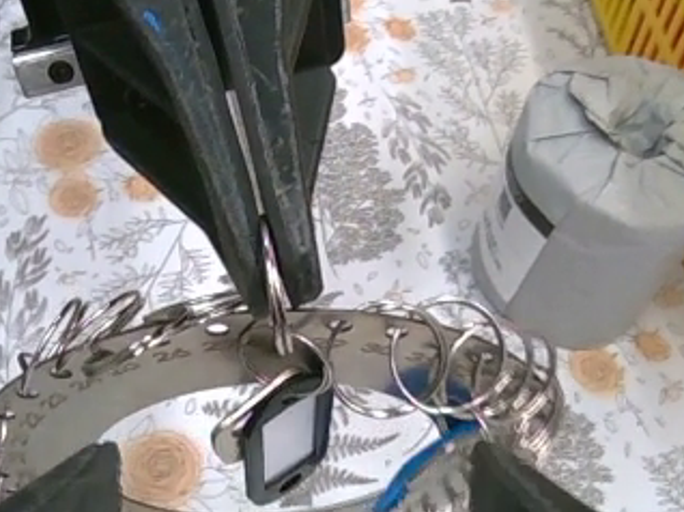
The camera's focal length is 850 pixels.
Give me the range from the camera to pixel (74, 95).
about 20.9 in
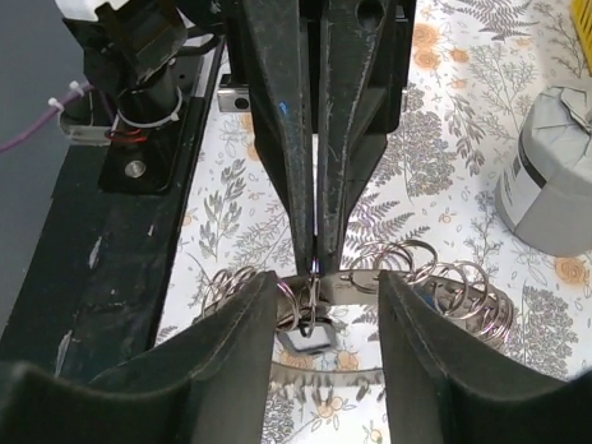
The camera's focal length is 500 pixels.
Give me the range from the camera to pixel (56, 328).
about 16.7 in
